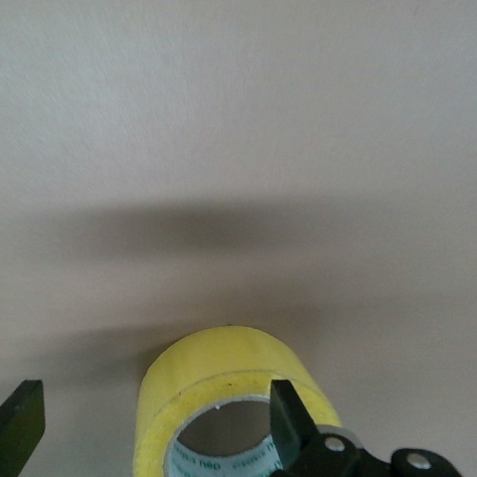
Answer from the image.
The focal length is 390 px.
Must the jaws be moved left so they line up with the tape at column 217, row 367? no
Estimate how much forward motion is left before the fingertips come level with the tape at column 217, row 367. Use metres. roughly 0.023 m
